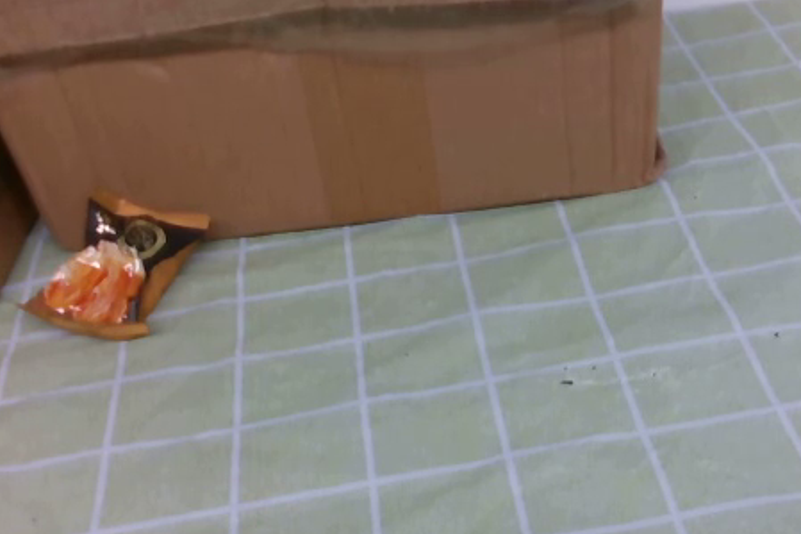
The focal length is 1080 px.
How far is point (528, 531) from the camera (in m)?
0.350
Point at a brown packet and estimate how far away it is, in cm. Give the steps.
Location: (159, 240)
Edges: (77, 333), (149, 209)
Span in pixels = sqrt((149 - 77)^2 + (333 - 209)^2) = 143 px
True span: about 6.2 cm
Distance from the camera = focal length * true span / span in pixels = 1080 * 6.2 / 143 = 46.8 cm
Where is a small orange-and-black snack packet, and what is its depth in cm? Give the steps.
Location: (104, 293)
Edges: (79, 332), (148, 210)
Span in pixels = sqrt((148 - 79)^2 + (332 - 210)^2) = 140 px
True span: about 6.1 cm
Distance from the camera = focal length * true span / span in pixels = 1080 * 6.1 / 140 = 47.1 cm
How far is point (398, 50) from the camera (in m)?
0.430
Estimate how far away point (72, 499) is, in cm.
38.5
